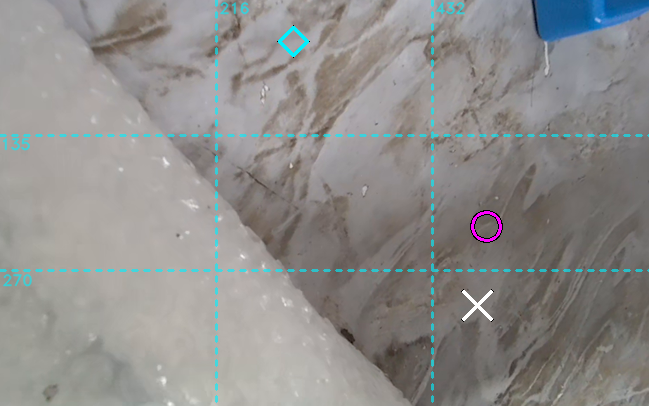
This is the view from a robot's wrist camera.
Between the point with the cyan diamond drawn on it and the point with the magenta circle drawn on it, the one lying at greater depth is the point with the magenta circle drawn on it.
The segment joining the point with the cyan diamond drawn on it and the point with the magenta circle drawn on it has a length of 13 cm.
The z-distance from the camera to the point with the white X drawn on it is 25 cm.
